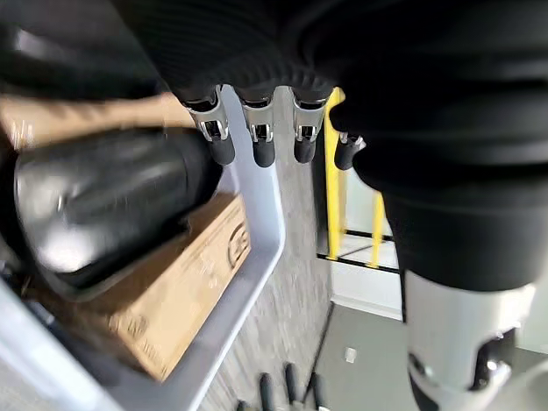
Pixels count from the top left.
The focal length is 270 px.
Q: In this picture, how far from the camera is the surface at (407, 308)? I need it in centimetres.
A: Approximately 6.9 cm.
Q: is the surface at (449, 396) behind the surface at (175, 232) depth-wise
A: Nope
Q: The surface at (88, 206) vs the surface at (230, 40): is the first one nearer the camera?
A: Nope
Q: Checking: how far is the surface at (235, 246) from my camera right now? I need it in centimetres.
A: That's 45.7 cm.
